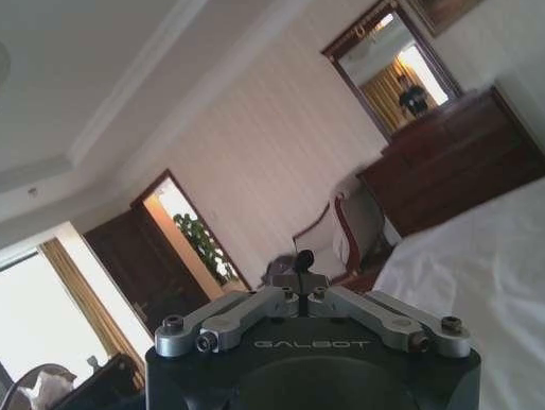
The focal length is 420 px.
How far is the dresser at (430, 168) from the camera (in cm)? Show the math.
Real size ≈ 112.6 cm
Edges: (374, 195), (522, 126)
Size in pixels = √((522 - 374)² + (195 - 126)²) = 163 px
Distance from the camera = focal length · real size / size in pixels = 420 · 112.6 / 163 = 290.1 cm
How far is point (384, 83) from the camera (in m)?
3.408
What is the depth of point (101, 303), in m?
4.954
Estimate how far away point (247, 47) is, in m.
3.879
